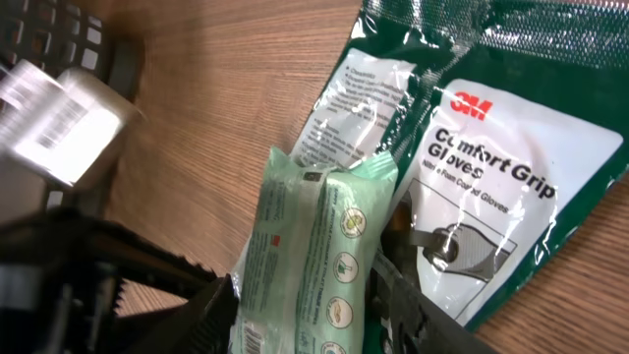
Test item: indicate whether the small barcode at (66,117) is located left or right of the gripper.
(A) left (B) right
A
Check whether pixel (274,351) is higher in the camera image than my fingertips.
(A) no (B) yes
A
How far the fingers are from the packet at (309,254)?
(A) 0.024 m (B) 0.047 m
B
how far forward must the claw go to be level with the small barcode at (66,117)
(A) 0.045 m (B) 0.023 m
A
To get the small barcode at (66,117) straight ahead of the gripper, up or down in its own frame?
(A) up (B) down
A
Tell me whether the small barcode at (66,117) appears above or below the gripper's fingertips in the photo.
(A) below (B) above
B
